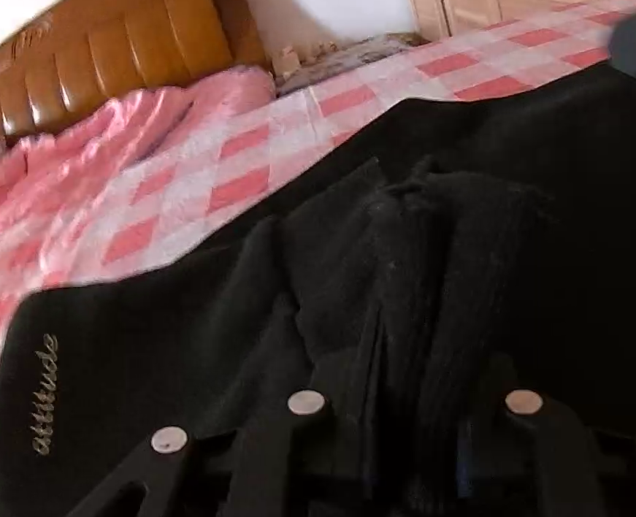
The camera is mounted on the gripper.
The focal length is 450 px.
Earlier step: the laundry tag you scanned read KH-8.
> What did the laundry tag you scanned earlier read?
The laundry tag read KH-8.
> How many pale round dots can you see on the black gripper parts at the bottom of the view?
There are three pale round dots.
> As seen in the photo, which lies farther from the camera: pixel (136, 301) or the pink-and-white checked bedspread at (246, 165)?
The pink-and-white checked bedspread at (246, 165)
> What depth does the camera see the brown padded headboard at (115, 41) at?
143.9 cm
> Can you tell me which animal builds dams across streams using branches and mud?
The beaver
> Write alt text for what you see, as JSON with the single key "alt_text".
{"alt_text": "A black garment with the word 'attitude' on it lies on a bed with a checked cover, with black gripper parts in front."}
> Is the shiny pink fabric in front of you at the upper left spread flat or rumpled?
The shiny pink fabric is rumpled.
